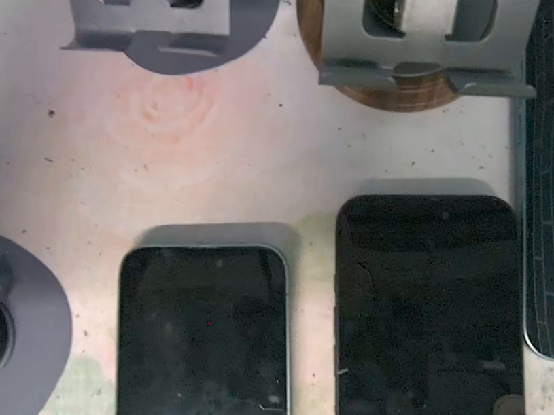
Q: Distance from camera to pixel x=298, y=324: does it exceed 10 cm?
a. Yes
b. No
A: a
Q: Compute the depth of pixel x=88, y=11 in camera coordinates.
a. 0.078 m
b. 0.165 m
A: b
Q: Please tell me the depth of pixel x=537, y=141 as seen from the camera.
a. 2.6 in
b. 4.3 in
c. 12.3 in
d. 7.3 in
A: d
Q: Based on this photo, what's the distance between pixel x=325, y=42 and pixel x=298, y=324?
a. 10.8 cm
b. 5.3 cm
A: a
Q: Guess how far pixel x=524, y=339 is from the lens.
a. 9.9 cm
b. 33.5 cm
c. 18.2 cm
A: c
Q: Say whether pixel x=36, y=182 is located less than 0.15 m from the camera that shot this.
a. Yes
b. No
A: b
